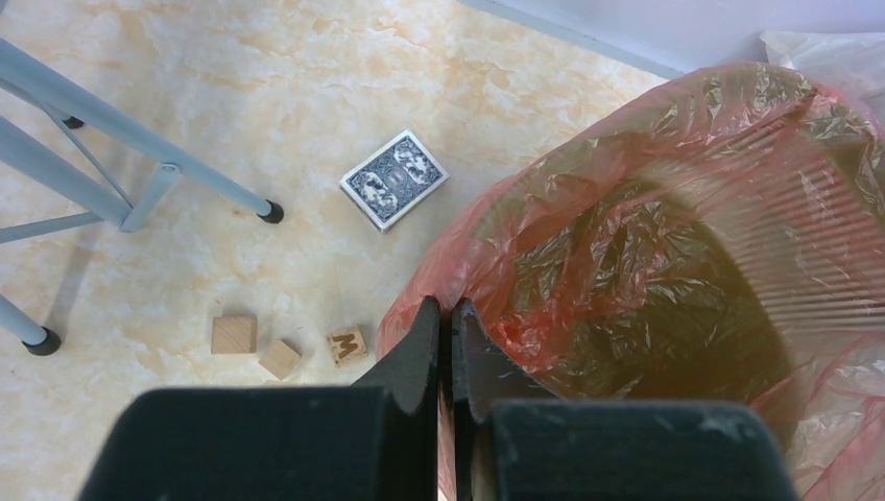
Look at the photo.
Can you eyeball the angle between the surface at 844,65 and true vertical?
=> roughly 40°
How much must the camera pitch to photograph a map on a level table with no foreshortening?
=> roughly 18°
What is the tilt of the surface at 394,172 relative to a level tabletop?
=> roughly 1°
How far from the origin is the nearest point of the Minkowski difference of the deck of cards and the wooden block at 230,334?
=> roughly 13 cm
